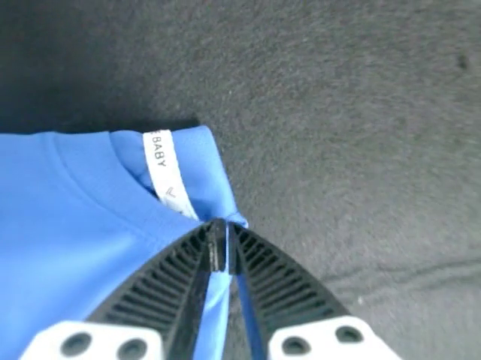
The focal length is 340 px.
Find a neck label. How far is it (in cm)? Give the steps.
Position in the image: (161, 169)
Edges: (152, 131), (178, 211)
Size in the image = √((178 − 152)² + (211 − 131)²) = 84 px
True size ≈ 3.9 cm
Distance = focal length × true size ÷ size in the image = 340 × 3.9 ÷ 84 = 15.8 cm
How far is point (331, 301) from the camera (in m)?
0.089
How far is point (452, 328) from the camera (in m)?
0.180
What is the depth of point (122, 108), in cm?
15.9
